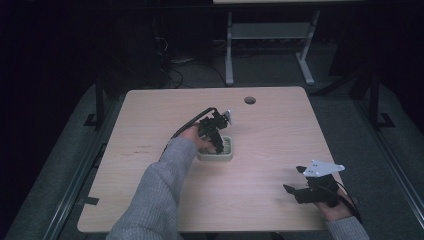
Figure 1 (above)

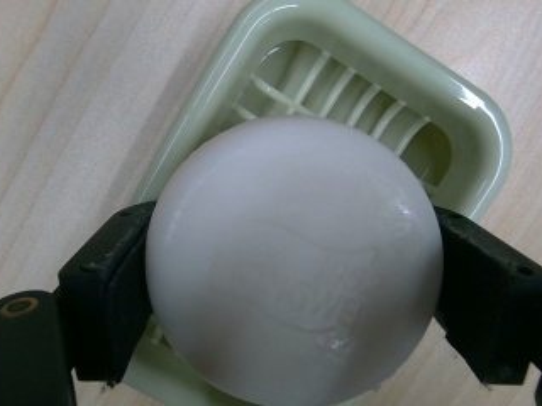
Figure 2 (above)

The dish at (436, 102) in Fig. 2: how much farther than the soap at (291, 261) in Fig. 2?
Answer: ~31 millimeters.
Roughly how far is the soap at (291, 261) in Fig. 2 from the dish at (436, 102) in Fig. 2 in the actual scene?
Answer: ~65 millimeters.
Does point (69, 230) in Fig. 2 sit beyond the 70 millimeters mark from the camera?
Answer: Yep.
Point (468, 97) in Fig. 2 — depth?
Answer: ~99 millimeters.
